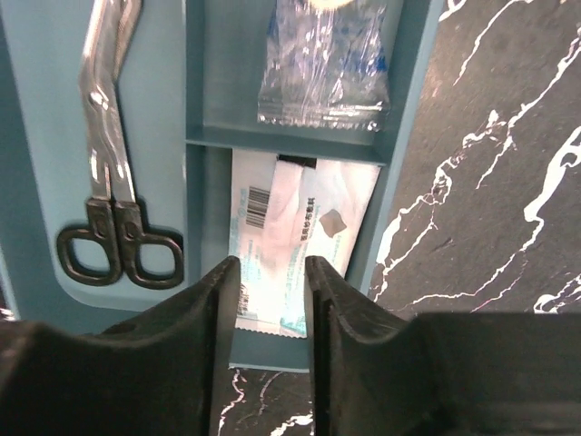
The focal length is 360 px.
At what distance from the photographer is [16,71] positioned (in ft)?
0.455

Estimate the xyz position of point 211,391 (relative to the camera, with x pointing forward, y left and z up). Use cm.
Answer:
(9.6, 2.2, -4.6)

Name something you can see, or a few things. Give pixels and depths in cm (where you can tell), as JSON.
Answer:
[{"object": "clear bag", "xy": [322, 64]}, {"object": "white packet", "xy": [290, 226], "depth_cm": 16.4}, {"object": "tray", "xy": [396, 134], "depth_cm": 12.4}]

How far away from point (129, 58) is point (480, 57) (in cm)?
13.7

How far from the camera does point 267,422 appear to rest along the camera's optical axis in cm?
23.5

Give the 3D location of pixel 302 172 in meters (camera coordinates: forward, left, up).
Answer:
(0.148, -0.005, 0.020)

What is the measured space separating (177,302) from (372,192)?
9.0 centimetres

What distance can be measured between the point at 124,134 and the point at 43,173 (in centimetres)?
4.3

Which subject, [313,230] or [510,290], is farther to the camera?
[510,290]

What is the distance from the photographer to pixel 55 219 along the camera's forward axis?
167mm

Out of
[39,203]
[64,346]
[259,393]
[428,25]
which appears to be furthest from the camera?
[259,393]

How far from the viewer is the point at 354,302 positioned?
0.091 meters

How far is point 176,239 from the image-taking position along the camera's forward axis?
6.73 inches

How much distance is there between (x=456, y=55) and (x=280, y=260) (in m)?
0.115

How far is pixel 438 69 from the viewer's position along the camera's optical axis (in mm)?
140

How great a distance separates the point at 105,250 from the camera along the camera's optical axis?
0.170 metres

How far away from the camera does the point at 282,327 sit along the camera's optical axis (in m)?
0.190

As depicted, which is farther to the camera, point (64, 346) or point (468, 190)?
point (468, 190)
